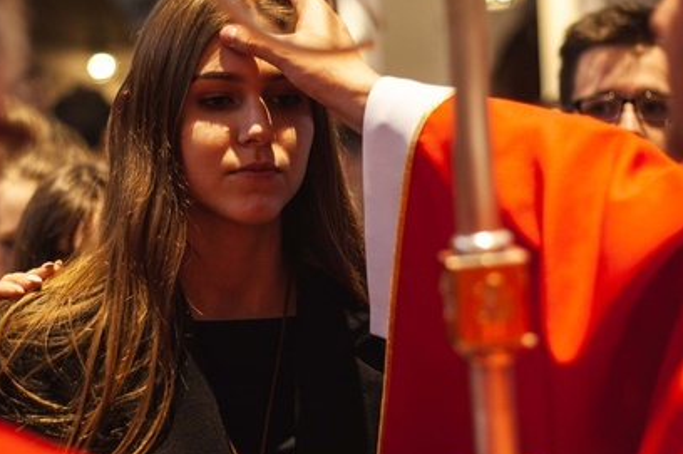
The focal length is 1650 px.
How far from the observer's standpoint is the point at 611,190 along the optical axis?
2.23m

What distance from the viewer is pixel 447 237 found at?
2340 mm

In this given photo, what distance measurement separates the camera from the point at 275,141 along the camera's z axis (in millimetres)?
2844

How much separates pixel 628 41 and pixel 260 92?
139cm

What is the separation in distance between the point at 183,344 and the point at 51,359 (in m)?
0.22

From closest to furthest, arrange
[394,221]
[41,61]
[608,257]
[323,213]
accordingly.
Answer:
[608,257]
[394,221]
[323,213]
[41,61]

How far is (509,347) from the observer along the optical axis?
1.49 meters

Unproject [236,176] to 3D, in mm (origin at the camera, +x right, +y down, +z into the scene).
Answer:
(-180, -86, 2841)

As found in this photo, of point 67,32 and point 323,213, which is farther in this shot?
point 67,32

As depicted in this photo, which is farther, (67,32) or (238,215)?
(67,32)

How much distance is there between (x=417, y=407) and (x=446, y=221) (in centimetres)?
26

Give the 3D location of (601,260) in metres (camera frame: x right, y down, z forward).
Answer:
(0.34, 0.04, 2.15)

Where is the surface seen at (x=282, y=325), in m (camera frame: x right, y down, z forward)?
(-0.11, 0.17, 2.93)

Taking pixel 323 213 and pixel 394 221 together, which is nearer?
pixel 394 221

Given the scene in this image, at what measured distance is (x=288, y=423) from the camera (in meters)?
2.83

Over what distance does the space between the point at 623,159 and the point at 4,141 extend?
1157mm

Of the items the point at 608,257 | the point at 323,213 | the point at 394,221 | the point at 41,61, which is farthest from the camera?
the point at 41,61

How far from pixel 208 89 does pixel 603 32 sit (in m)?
1.45

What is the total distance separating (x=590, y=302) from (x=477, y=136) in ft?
2.14

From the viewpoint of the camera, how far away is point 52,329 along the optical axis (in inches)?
111

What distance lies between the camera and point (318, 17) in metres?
2.58

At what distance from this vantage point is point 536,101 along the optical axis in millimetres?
10785

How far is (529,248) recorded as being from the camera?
223cm
